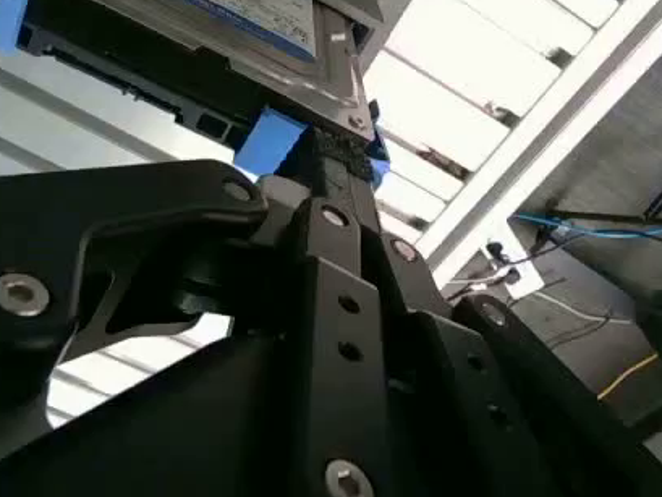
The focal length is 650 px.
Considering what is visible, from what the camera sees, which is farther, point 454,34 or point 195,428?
point 454,34

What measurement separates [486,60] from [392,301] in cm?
25.3

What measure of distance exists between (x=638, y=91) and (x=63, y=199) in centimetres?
134.4

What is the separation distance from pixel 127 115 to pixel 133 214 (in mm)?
271

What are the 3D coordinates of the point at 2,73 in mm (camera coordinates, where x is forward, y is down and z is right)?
(323, -93, -174)

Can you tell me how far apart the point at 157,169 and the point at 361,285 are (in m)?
0.04

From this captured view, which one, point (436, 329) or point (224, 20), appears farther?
point (224, 20)

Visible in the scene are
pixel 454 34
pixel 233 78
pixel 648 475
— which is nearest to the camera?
pixel 648 475

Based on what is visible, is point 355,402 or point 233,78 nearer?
point 355,402

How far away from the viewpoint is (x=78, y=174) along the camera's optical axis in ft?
0.31

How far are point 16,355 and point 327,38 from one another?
191 millimetres

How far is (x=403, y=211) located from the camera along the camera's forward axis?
387 mm

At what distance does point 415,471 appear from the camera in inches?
3.29

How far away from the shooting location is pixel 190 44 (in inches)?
6.49

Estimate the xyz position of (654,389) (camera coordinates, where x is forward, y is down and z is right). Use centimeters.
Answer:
(168.4, 35.1, 80.8)

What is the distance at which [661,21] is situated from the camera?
1.056ft

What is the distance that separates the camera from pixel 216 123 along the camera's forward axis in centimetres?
17.7

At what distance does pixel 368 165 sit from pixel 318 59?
64mm

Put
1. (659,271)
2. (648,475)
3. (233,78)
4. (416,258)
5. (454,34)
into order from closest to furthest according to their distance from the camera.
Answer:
(648,475), (416,258), (233,78), (454,34), (659,271)

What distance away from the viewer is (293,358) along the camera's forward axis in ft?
0.28

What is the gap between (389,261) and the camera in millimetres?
120

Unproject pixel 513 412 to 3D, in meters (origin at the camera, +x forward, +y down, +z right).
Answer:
(0.090, 0.022, 0.025)

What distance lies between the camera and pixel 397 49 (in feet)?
1.07
